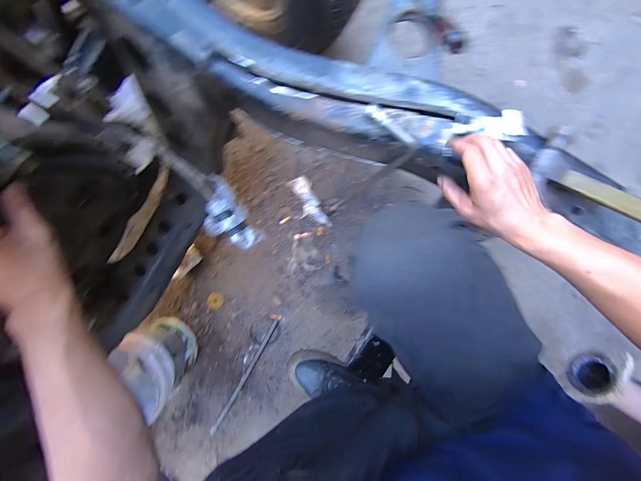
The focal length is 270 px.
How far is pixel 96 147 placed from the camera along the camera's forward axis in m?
0.39

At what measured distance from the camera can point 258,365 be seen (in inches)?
40.63

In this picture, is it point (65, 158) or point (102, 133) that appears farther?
point (102, 133)

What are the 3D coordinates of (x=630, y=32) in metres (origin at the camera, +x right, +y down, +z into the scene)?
(1.087, -0.730, 0.945)

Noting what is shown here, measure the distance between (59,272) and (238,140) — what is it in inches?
31.12

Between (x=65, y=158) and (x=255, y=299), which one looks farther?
(x=255, y=299)

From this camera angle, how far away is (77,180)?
375 mm

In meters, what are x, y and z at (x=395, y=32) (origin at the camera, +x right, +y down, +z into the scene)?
(0.139, -0.386, 0.499)

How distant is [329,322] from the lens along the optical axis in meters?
1.02

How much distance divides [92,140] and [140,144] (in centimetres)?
9.3

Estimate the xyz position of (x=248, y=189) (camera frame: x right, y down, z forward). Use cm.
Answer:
(-26.9, -19.1, 100.0)

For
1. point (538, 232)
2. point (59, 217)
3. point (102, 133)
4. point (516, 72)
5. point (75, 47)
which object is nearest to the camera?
point (538, 232)

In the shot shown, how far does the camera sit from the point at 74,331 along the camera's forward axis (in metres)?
0.28

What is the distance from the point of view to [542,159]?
0.42 meters

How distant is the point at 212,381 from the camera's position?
103.6 cm

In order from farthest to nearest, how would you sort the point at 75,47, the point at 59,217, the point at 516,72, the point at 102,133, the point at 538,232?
the point at 516,72
the point at 75,47
the point at 102,133
the point at 59,217
the point at 538,232

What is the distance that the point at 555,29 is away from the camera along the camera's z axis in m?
0.95

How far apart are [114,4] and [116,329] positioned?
62.1 cm

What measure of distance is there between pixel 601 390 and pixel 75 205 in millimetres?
1003

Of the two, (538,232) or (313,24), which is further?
(313,24)

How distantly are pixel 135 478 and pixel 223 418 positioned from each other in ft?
2.96

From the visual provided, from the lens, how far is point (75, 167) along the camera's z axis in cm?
36.2

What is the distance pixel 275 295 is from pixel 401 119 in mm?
771
